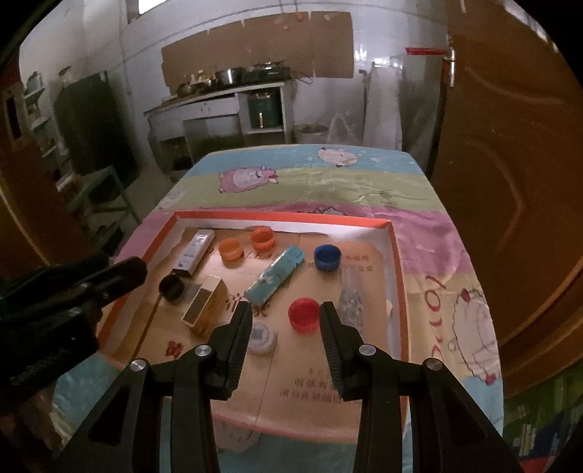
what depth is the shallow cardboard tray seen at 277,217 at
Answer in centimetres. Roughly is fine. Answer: Around 28 centimetres
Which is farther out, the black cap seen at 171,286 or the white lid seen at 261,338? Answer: The black cap
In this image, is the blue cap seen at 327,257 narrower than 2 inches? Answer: Yes
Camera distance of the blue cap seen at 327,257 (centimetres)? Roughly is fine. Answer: Around 24 centimetres
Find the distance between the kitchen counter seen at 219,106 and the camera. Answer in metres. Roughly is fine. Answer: Around 1.33 metres
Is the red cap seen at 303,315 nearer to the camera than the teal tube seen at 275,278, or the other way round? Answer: The red cap
